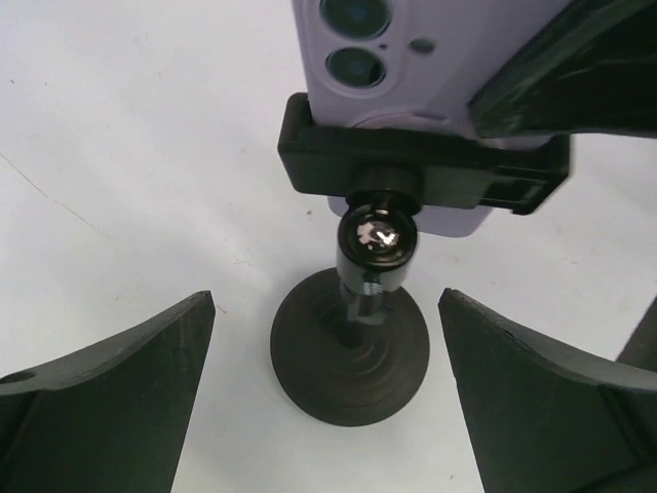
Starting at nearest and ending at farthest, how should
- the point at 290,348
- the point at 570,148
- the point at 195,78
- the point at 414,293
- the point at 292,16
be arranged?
the point at 570,148 → the point at 290,348 → the point at 414,293 → the point at 195,78 → the point at 292,16

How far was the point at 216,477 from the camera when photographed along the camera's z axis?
25.3 centimetres

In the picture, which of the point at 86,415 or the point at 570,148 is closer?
the point at 86,415

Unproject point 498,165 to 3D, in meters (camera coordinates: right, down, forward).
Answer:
(0.050, -0.025, 0.120)

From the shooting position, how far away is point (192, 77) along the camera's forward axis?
0.395 m

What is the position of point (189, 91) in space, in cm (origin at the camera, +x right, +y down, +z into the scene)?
(-13.9, -15.3, 38.7)

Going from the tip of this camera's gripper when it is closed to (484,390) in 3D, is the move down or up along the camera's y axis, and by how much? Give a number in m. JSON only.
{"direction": "down", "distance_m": 0.023}

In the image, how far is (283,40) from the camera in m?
0.420

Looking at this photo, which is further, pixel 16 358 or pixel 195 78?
pixel 195 78

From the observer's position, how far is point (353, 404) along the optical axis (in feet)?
0.870

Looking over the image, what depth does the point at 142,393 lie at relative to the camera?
102mm

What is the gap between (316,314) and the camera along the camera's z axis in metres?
0.283

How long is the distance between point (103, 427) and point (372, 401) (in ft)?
0.676

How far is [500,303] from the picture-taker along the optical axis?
0.306 metres

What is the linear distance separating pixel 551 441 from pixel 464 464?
0.700 ft

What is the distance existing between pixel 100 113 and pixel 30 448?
385 millimetres

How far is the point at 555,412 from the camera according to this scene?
0.077 meters

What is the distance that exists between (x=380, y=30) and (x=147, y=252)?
27.8cm

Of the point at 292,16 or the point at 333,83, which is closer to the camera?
the point at 333,83

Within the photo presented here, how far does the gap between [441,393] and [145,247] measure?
9.86 inches

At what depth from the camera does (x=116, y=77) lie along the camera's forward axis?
393 millimetres

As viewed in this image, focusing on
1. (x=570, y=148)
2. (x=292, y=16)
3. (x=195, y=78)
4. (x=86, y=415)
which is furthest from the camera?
(x=292, y=16)

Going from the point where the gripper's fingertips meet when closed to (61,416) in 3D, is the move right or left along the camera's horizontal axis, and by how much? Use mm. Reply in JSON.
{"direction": "left", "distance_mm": 48}

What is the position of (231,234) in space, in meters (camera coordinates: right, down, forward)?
(-0.081, -0.012, 0.324)

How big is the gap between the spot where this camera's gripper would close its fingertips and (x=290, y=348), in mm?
138

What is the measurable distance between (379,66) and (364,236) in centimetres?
5.1

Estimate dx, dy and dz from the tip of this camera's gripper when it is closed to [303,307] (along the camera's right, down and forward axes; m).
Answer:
(-0.019, 0.023, 0.135)
